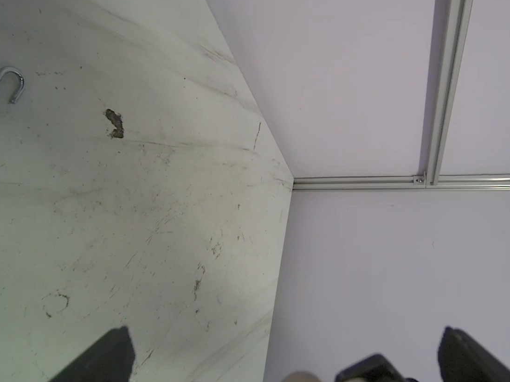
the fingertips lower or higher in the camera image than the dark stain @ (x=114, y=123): lower
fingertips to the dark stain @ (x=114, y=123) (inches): 12.8
